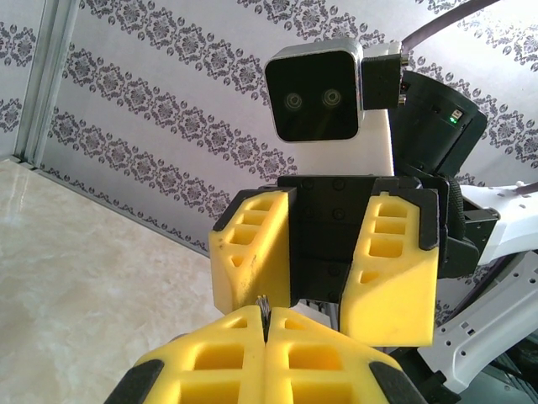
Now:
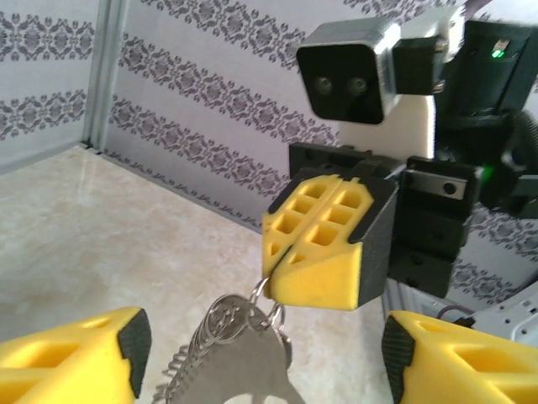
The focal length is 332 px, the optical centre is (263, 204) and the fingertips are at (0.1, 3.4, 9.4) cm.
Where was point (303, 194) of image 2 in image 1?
[249, 209]
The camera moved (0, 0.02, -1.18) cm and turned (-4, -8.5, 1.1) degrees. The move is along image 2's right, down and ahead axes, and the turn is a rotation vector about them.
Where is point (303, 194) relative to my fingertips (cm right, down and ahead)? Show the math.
Match in image 1: (249, 209)
Lens distortion: small
With the camera's turn undone = (249, 209) rotated by (4, 8.5, -1.1) degrees = (298, 186)
Shift in y = 186 − 194 = -8 px, too small to triangulate
Depth by eye ≈ 16.4 cm
Right of the camera = (x − centre x) × depth / focal length = (303 − 263) × 16.4 / 332 = 2.0 cm
Down from the camera = (y − centre y) × depth / focal length = (194 − 204) × 16.4 / 332 = -0.5 cm
From the fingertips = (right, down, depth) − fingertips = (2.0, -0.5, 16.4) − (0.1, 3.4, 9.4) = (1.9, -3.9, 7.0) cm
Between the fingers? no
